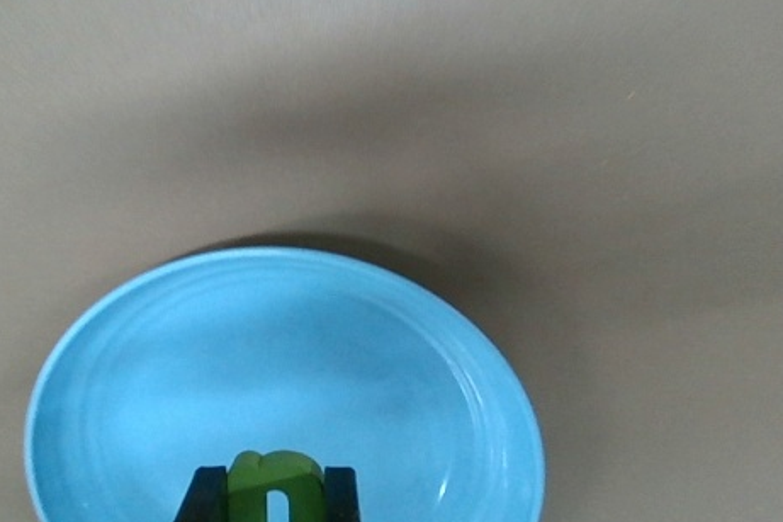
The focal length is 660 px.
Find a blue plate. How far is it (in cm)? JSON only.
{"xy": [225, 354], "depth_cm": 25.3}
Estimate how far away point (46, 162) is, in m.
0.236
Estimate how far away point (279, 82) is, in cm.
22.2
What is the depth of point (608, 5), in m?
0.207
